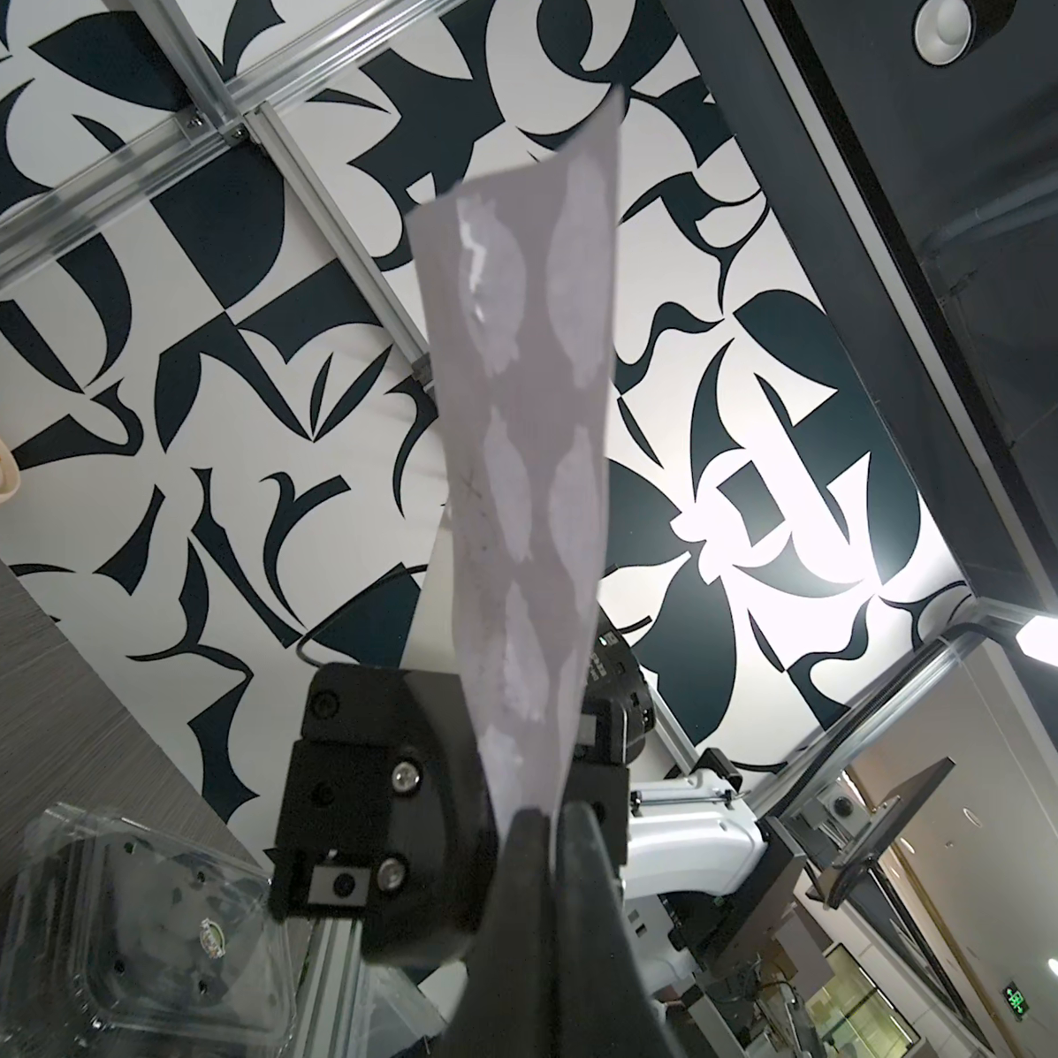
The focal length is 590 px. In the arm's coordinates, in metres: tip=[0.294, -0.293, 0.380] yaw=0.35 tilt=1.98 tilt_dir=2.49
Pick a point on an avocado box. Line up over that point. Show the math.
Avocado box: at (139, 936)
Spot straight below the gripper: left of the picture
Error right in the picture ~ -0.053 m (as if seen from straight overhead; perspective puts the point's pixel right of the landing spot)
Error up in the picture ~ 0.303 m
Picture right, in the arm's axes = (cos(yaw), sin(yaw)) = (cos(0.35), sin(0.35)) = (0.939, 0.343)
Picture up, in the arm's axes = (-sin(yaw), cos(yaw)) = (-0.343, 0.939)
Move = error right * picture right + error up * picture up = -0.053 * (0.939, 0.343) + 0.303 * (-0.343, 0.939) = (-0.154, 0.266) m
Goal = tip + move = (0.294, -0.293) + (-0.154, 0.266) = (0.140, -0.027) m
Length of the move = sqrt((-0.154)**2 + 0.266**2) = 0.307 m
Lined up already (within 0.02 m)? 0.307 >= 0.02, so no
